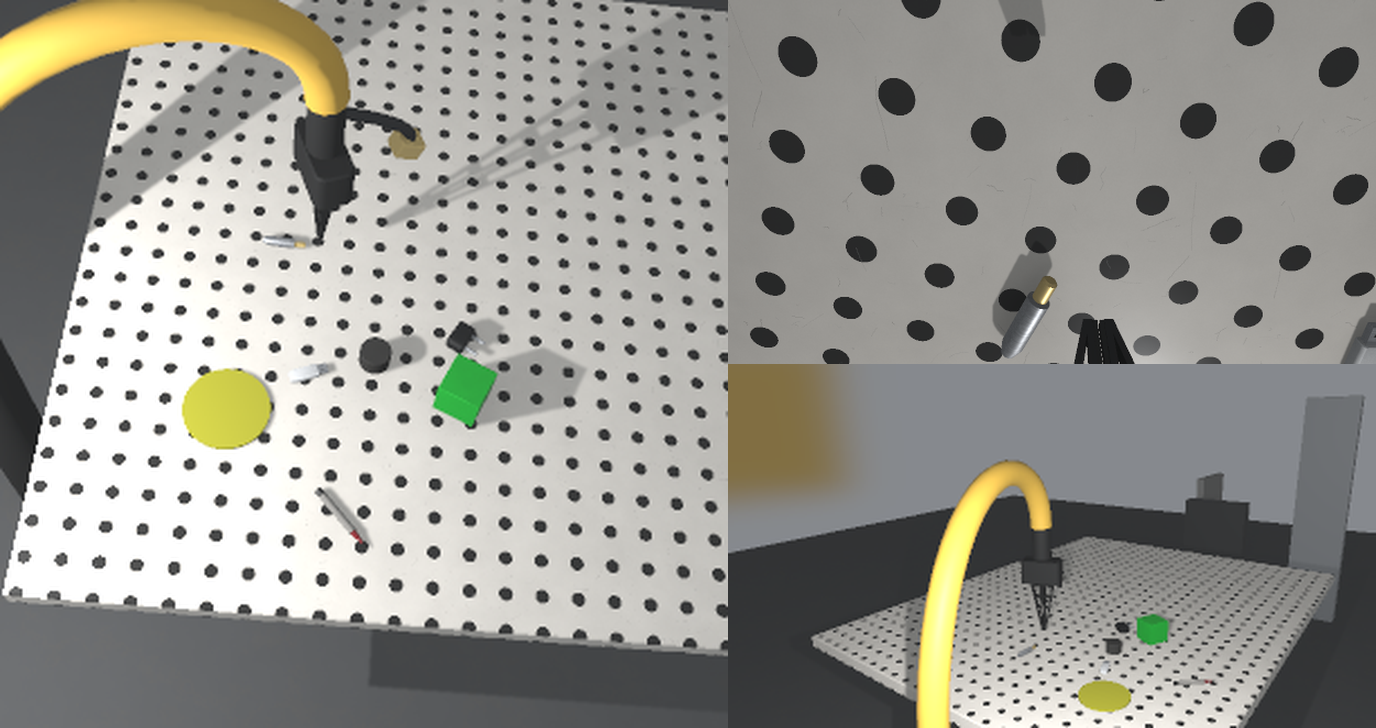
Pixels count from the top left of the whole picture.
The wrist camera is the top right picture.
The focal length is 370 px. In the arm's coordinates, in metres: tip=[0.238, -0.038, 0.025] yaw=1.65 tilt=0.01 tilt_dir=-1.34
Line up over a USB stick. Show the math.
USB stick: at (1366, 358)
Spot straight below the gripper: (1090, 254)
Offset right in the image ≈ 0.153 m
Offset up in the image ≈ -0.059 m
Image right, in the arm's axes = (cos(yaw), sin(yaw)) = (cos(1.65), sin(1.65)) = (-0.079, 0.997)
Image up, in the arm's axes = (-sin(yaw), cos(yaw)) = (-0.997, -0.079)
Move = offset right * image right + offset up * image up = 0.153 * (-0.079, 0.997) + (-0.059) * (-0.997, -0.079) = (0.047, 0.157) m
New position = tip + move = (0.238, -0.038) + (0.047, 0.157) = (0.285, 0.119) m
Distance to move = sqrt(0.047^2 + 0.157^2) = 0.164 m
Lined up already (within 0.02 m)? 0.164 >= 0.02, so no
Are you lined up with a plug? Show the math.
Plug: at (1028, 318)
Spot straight below the gripper: (1090, 254)
Offset right in the image ≈ -0.032 m
Offset up in the image ≈ -0.031 m
Image right, in the arm's axes = (cos(yaw), sin(yaw)) = (cos(1.65), sin(1.65)) = (-0.079, 0.997)
Image up, in the arm's axes = (-sin(yaw), cos(yaw)) = (-0.997, -0.079)
Move = offset right * image right + offset up * image up = -0.032 * (-0.079, 0.997) + (-0.031) * (-0.997, -0.079) = (0.033, -0.029) m
New position = tip + move = (0.238, -0.038) + (0.033, -0.029) = (0.271, -0.067) m
Distance to move = sqrt(0.033^2 + (-0.029)^2) = 0.044 m
Lined up (within 0.02 m)? 0.044 >= 0.02, so no
